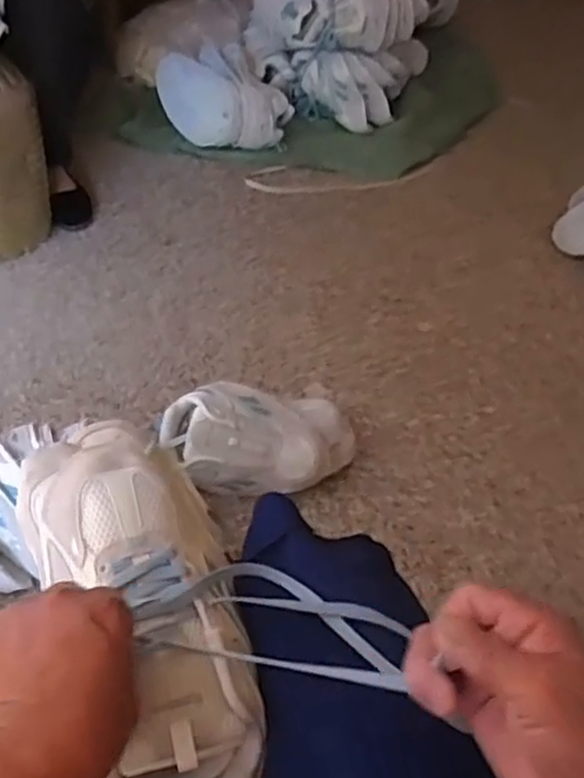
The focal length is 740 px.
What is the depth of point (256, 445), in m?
0.96
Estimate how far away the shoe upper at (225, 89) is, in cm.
147.9
